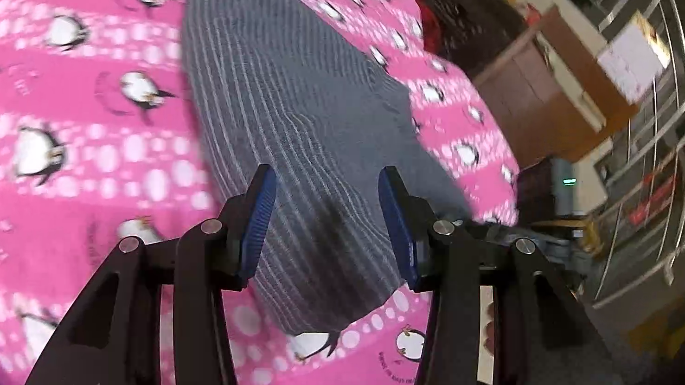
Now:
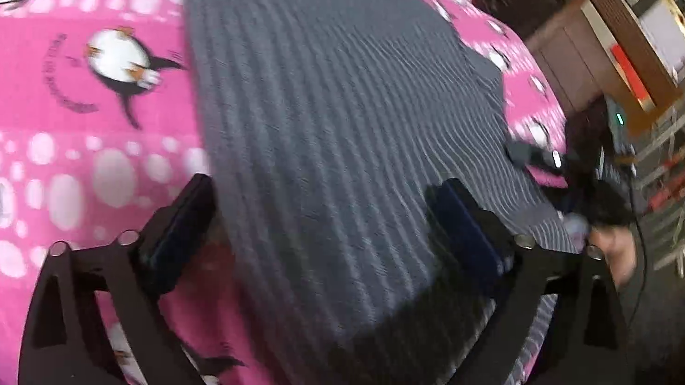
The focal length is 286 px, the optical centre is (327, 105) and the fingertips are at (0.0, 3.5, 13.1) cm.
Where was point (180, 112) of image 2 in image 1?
[175, 120]
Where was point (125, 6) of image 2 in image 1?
[141, 57]
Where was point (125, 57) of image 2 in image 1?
[143, 89]
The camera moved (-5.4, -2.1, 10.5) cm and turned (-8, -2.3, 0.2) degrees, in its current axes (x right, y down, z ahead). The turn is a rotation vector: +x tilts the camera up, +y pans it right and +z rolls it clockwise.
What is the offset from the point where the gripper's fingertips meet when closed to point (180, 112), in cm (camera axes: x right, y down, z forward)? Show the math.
Same point in image 1: (175, 120)
Lens distortion: large, but it mostly cancels out here
Without the rotation = (175, 120) rotated by (8, 2.3, -0.2) degrees = (189, 81)
Disparity in y = 81 − 112 = -31 px
Pixels from centre = 81 − 105 = -24 px
Depth = (focal length × move down − pixels from centre × move ahead) / disparity = (286 × (-2.1) − (-24) × 10.5) / (-31) = (-600.6 − (-252)) / (-31) = -348.6 / (-31) = 11.2 cm
Right of the camera ≈ -6.3 cm
Down from the camera ≈ 0.3 cm
From the fingertips = (right, down, depth) − fingertips = (-6.3, 0.3, 11.2) − (0.0, 3.5, 13.1) = (-6.3, -3.2, -1.9) cm
Between the fingers? no
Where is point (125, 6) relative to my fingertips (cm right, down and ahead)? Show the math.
Same point in image 1: (141, 57)
Lens distortion: too large to triangulate
Depth by eye ≈ 12.9 cm
Right of the camera ≈ -11.7 cm
Down from the camera ≈ -5.8 cm
From the fingertips = (right, down, depth) − fingertips = (-11.7, -5.8, 12.9) − (0.0, 3.5, 13.1) = (-11.7, -9.3, -0.2) cm
Between the fingers? no
